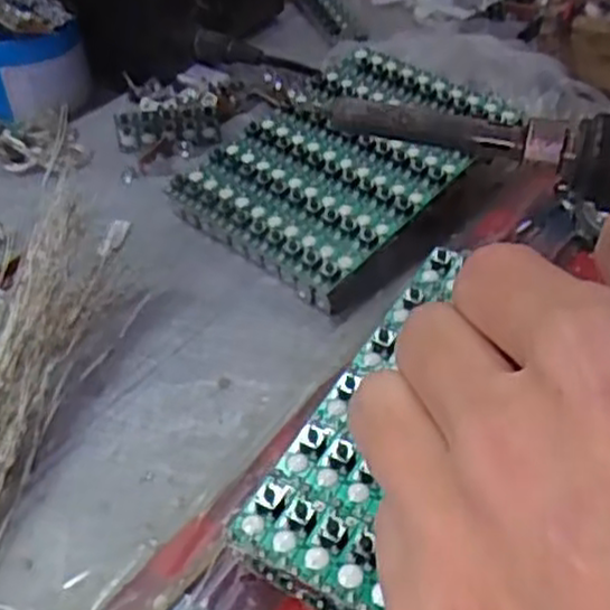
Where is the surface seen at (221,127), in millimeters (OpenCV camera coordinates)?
(-40, -86, 403)

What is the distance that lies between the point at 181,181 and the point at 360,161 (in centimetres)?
7.5

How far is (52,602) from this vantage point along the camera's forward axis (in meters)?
0.240

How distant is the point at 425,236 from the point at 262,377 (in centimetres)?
9.4

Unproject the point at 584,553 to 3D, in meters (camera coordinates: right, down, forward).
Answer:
(0.036, 0.032, 0.107)

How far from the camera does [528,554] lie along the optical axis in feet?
0.366

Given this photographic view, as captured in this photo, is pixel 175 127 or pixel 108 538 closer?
pixel 108 538

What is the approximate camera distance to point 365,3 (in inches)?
20.29

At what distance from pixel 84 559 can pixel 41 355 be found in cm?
6.5

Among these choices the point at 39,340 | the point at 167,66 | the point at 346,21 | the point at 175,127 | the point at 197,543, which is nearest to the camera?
the point at 197,543

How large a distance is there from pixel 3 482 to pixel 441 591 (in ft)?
0.571

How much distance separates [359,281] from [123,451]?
0.111 m

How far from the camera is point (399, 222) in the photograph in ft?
1.080

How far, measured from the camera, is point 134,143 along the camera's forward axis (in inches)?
15.44

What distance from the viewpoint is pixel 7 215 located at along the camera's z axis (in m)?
0.361

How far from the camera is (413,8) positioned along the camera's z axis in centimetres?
49.9

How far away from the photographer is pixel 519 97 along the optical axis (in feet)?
1.217

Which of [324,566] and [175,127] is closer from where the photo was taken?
[324,566]

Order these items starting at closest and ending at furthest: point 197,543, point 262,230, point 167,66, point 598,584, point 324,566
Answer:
point 598,584 < point 324,566 < point 197,543 < point 262,230 < point 167,66

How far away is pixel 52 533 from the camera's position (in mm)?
256

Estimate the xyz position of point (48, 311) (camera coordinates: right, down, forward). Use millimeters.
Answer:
(-82, 2, 276)

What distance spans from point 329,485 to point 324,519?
11mm

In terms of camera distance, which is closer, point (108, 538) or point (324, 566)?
point (324, 566)
